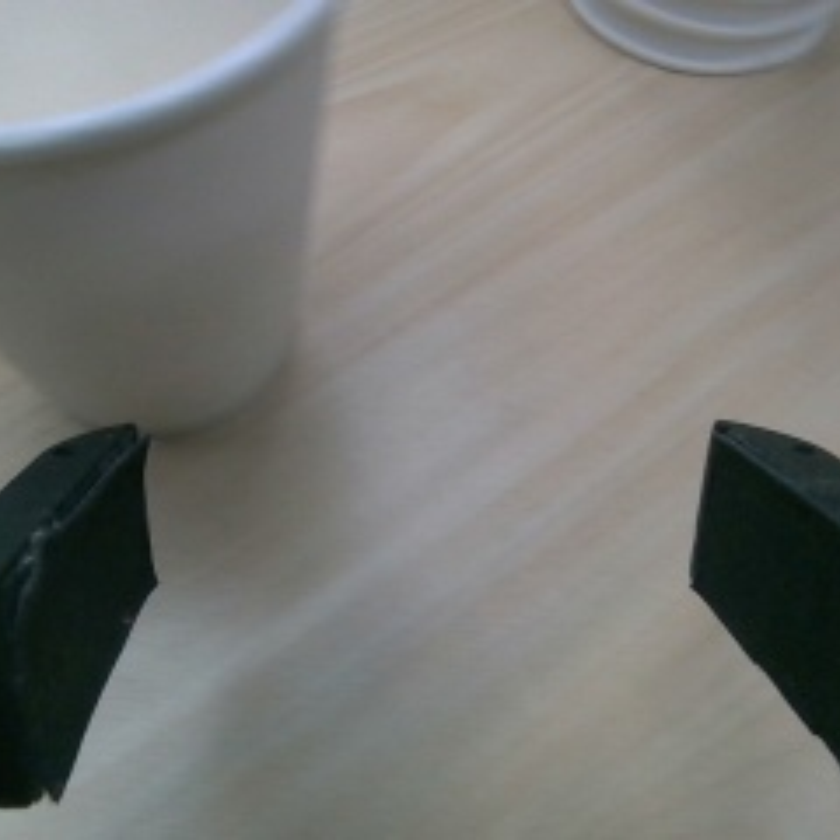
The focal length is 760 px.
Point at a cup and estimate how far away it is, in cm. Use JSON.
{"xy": [698, 36], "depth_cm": 21.6}
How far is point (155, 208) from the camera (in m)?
0.092
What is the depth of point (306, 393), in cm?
17.3
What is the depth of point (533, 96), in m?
0.221
